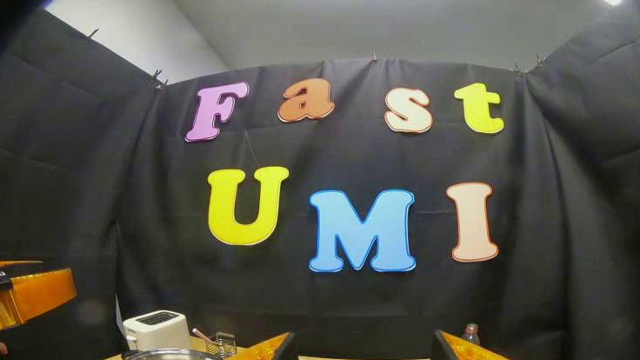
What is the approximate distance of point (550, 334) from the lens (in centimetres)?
55.0

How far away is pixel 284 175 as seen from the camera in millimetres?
1056

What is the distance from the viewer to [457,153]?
983mm

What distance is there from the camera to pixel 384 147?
104.7cm

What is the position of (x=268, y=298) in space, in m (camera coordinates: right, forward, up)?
(-0.198, 0.903, -0.468)

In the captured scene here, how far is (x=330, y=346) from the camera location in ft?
2.633

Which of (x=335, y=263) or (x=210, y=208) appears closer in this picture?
(x=335, y=263)

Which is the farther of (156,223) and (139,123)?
(139,123)

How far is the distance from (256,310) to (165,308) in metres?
0.437

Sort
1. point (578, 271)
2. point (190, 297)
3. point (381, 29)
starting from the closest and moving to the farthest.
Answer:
1. point (578, 271)
2. point (190, 297)
3. point (381, 29)

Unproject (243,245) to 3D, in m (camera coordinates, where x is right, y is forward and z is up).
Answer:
(-0.292, 0.988, -0.266)

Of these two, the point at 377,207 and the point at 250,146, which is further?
the point at 250,146

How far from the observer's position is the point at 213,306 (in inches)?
36.29

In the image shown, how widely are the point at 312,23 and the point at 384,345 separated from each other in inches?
108.27

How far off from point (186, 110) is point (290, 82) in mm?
539

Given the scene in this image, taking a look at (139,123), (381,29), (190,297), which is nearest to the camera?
(190,297)

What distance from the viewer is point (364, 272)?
0.876 m

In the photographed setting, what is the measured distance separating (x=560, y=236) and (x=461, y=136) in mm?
586

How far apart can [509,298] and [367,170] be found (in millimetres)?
745

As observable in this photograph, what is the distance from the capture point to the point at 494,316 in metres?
0.716

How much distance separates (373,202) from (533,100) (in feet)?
3.112

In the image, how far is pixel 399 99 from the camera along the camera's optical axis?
3.735ft

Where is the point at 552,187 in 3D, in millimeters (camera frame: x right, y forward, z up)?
(854, 778, 6)
